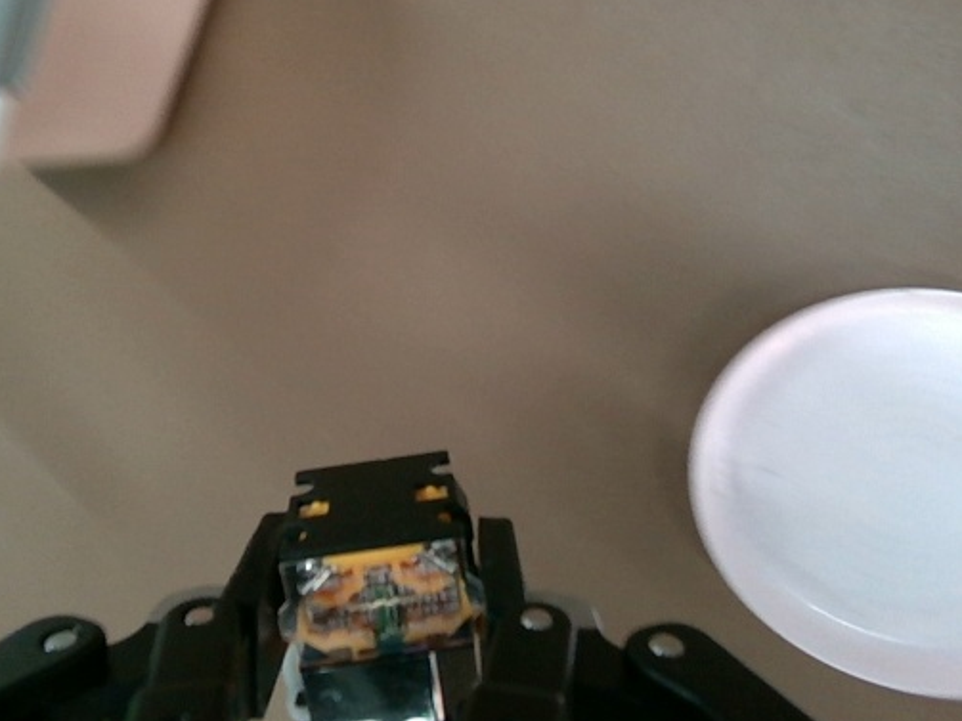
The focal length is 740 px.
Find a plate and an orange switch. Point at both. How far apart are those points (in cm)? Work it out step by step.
Plate: pixel (886, 490), depth ≈ 33.8 cm
Orange switch: pixel (381, 593), depth ≈ 13.1 cm
Gap across the image ≈ 21.9 cm
Depth gap = 33.8 - 13.1 = 20.7 cm
Straight-line distance = √(gap across the image² + depth gap²) = √(21.9² + 20.7²) = 30.1 cm
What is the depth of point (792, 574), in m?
0.36
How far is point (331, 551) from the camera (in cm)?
13.0
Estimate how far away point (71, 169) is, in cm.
54.7
